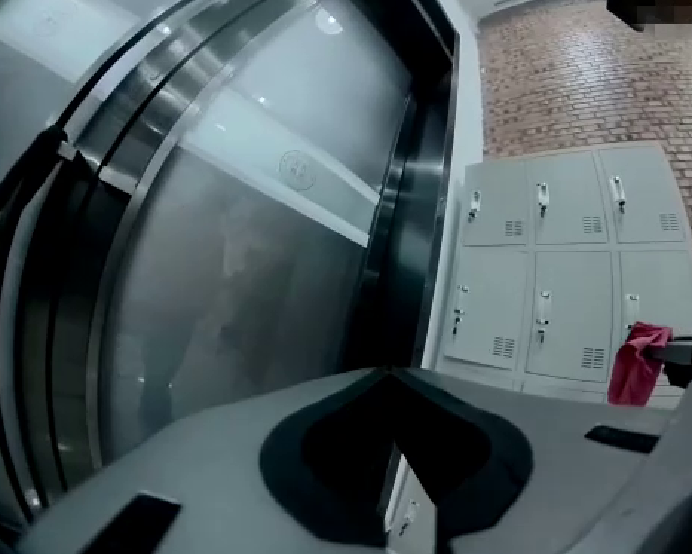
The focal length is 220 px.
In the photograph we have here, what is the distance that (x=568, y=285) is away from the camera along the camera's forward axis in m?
0.516

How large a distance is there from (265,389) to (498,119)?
213.1 cm

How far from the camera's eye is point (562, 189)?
567 mm

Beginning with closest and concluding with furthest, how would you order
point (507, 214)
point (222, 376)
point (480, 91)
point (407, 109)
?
point (222, 376) < point (507, 214) < point (407, 109) < point (480, 91)

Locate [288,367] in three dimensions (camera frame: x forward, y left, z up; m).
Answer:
(0.669, 0.174, -0.270)

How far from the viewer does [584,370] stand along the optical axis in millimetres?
428

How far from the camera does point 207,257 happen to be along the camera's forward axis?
1.707ft

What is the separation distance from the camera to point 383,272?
88.6 cm

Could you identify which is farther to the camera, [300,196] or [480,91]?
[480,91]

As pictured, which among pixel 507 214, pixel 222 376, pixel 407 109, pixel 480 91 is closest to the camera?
pixel 222 376

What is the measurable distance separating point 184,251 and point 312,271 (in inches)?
13.99

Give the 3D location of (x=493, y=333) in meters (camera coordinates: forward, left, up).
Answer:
(0.668, -0.499, -0.212)

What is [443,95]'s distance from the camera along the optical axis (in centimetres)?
92.5

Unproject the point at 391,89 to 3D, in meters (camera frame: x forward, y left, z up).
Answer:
(0.899, -0.195, 0.957)

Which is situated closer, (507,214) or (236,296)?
(236,296)

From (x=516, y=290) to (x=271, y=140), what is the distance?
36.84 inches

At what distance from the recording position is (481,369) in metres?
0.666

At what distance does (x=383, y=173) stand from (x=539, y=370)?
3.151 ft

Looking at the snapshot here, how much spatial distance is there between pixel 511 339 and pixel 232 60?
48.70 inches

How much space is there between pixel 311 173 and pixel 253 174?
19.0cm

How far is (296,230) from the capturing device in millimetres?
669

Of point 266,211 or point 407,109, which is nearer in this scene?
point 266,211

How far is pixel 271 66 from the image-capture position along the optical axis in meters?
0.532
